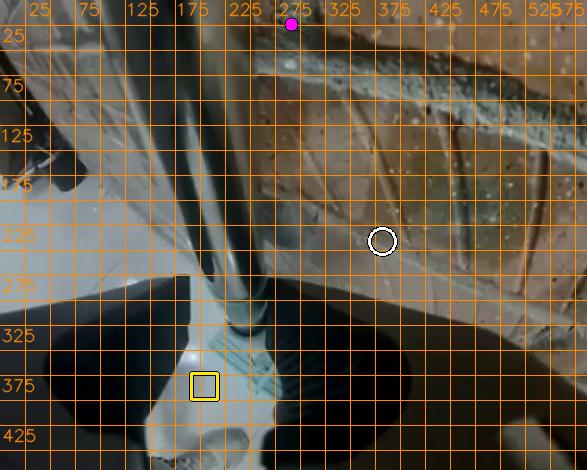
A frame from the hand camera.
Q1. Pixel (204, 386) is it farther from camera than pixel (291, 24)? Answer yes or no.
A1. yes

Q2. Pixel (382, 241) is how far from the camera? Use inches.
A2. approx. 3.7 in

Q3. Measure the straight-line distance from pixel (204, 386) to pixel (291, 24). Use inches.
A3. approx. 37.5 in

